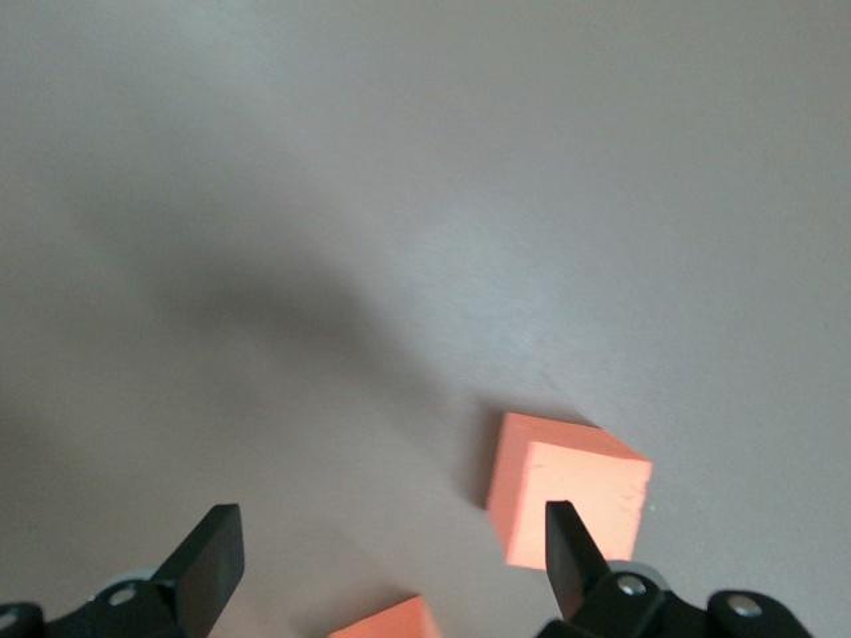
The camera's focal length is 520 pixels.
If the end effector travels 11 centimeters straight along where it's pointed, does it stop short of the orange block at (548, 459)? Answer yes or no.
No.
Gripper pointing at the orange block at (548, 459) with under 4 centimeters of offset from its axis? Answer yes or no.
No.
